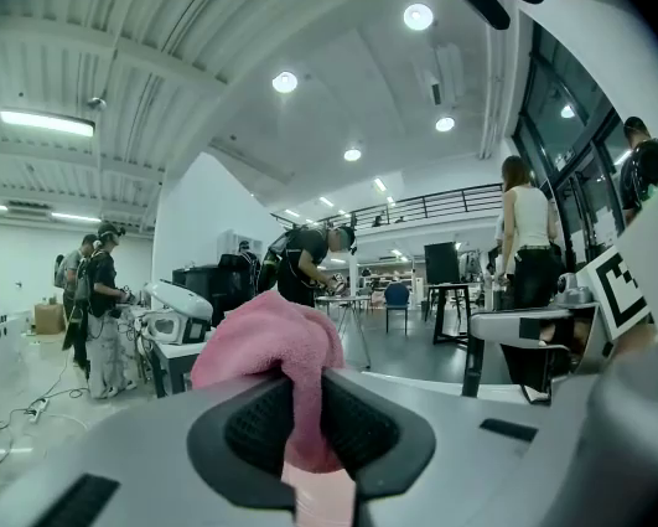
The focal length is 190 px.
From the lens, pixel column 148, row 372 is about 4.2 feet away.
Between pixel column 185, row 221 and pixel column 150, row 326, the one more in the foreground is pixel column 150, row 326.
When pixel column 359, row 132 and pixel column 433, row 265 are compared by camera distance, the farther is pixel column 359, row 132.
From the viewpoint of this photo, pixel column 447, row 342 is 7.4 feet away.
